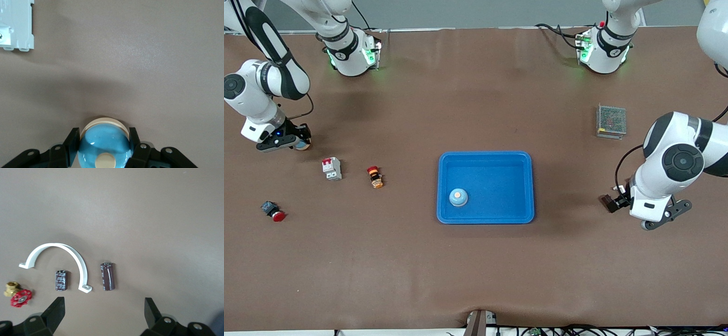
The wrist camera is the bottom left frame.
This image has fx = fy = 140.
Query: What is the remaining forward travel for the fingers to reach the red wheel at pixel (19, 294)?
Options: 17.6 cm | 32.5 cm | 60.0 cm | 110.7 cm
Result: 17.6 cm
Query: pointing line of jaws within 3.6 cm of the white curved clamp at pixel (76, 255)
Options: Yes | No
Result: No
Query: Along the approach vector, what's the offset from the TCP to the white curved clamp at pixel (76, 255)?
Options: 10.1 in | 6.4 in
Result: 6.4 in
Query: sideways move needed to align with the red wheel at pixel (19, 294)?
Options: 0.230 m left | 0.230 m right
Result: 0.230 m left
